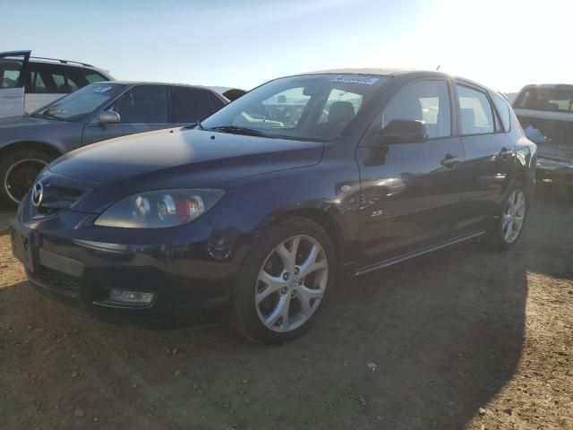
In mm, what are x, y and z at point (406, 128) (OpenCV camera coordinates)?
(770, -552, 3168)

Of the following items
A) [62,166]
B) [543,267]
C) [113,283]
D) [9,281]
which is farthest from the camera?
[543,267]

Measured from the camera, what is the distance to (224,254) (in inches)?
96.9

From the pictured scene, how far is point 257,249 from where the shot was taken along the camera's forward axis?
2572 mm

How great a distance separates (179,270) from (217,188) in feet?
1.48

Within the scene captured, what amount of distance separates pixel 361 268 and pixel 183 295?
1.28m

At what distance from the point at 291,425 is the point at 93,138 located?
438 centimetres

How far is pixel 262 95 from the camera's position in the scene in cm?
397

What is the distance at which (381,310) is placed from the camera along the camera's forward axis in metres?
3.41

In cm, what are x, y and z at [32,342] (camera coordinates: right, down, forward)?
(-141, 71, 276)

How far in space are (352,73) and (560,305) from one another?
7.67 feet

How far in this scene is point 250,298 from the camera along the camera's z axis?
2602mm

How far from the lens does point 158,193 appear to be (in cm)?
244

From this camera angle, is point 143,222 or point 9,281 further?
point 9,281

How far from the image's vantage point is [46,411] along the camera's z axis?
7.28 ft

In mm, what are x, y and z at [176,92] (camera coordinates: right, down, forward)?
(-1395, -1554, 6305)

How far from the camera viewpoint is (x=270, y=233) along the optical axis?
8.61 feet

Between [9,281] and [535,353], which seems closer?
[535,353]

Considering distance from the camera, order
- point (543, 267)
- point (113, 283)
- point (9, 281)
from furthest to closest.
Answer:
1. point (543, 267)
2. point (9, 281)
3. point (113, 283)

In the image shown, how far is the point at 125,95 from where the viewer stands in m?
5.91

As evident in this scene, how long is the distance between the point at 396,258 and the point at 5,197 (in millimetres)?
4332

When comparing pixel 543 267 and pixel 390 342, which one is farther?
pixel 543 267

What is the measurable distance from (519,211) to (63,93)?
22.1ft
